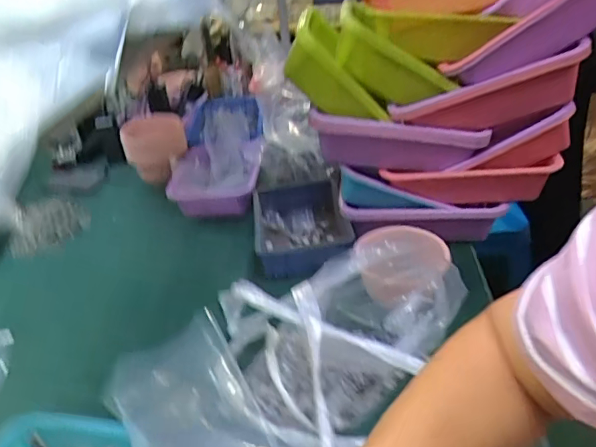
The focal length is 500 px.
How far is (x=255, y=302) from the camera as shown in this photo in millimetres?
615

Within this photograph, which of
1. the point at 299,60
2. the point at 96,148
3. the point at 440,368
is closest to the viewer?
the point at 440,368

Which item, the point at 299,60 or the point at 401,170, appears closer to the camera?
the point at 299,60

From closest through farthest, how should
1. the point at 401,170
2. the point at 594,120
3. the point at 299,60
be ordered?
1. the point at 299,60
2. the point at 401,170
3. the point at 594,120

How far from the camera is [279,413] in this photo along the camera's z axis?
0.64 m

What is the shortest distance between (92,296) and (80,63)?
2.415 feet

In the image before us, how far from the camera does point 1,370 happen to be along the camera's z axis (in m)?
0.82

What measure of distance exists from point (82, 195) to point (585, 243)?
1226 millimetres

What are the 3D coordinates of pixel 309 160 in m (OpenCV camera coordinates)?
(0.023, -0.134, 1.054)

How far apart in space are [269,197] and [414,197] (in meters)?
0.32

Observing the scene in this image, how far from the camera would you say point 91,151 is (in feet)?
4.84

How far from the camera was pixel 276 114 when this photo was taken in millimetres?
1086

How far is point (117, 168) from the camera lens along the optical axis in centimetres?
141.1

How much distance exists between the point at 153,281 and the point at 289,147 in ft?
1.29

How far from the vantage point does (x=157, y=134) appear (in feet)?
3.90

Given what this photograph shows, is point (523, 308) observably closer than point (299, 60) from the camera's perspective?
Yes

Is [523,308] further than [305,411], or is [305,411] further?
[305,411]

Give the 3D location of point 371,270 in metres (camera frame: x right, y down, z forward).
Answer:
(0.099, 0.063, 0.675)

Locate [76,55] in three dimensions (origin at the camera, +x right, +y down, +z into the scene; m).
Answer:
(-0.174, -0.133, 0.392)

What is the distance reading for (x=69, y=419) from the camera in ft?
2.00

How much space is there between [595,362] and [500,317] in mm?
99

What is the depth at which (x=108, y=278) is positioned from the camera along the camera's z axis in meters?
1.05

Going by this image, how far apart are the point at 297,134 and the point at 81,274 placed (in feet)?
1.77
